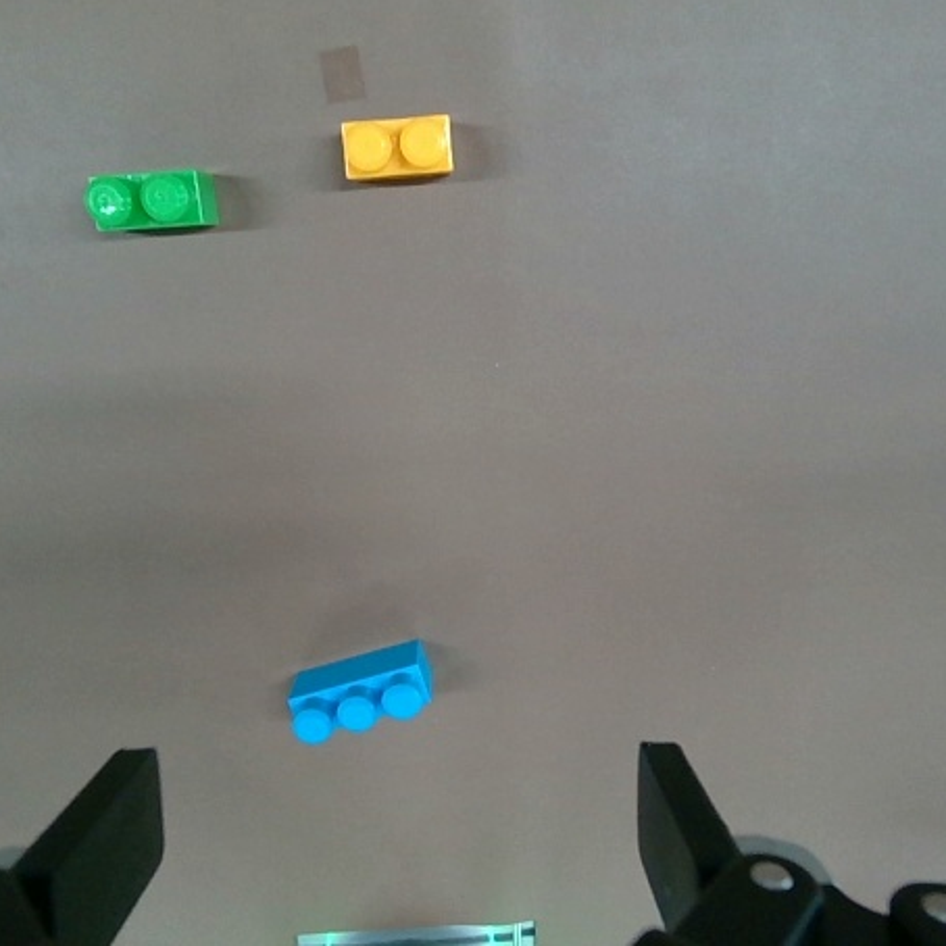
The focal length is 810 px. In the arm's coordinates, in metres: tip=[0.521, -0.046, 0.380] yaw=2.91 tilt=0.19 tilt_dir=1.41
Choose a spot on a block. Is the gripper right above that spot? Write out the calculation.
Block: at (357, 690)
Spot straight below the gripper: (429, 388)
Offset right in the image ~ -0.055 m
Offset up in the image ~ -0.199 m
Image right, in the arm's axes = (cos(yaw), sin(yaw)) = (cos(2.91), sin(2.91)) = (-0.973, 0.230)
Image up, in the arm's axes = (-sin(yaw), cos(yaw)) = (-0.230, -0.973)
Move = offset right * image right + offset up * image up = -0.055 * (-0.973, 0.230) + (-0.199) * (-0.230, -0.973) = (0.099, 0.181) m
New position = tip + move = (0.521, -0.046) + (0.099, 0.181) = (0.620, 0.135) m
Length of the move = sqrt(0.099**2 + 0.181**2) = 0.206 m
Lined up (within 0.02 m)? 0.206 >= 0.02, so no
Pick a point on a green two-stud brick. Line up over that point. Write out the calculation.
Green two-stud brick: at (153, 201)
Spot straight below the gripper: (429, 388)
Offset right in the image ~ -0.153 m
Offset up in the image ~ 0.122 m
Image right, in the arm's axes = (cos(yaw), sin(yaw)) = (cos(2.91), sin(2.91)) = (-0.973, 0.230)
Image up, in the arm's axes = (-sin(yaw), cos(yaw)) = (-0.230, -0.973)
Move = offset right * image right + offset up * image up = -0.153 * (-0.973, 0.230) + 0.122 * (-0.230, -0.973) = (0.121, -0.154) m
New position = tip + move = (0.521, -0.046) + (0.121, -0.154) = (0.642, -0.200) m
Length of the move = sqrt(0.121**2 + (-0.154)**2) = 0.196 m
Lined up to begin with (within 0.02 m)? 0.196 >= 0.02, so no
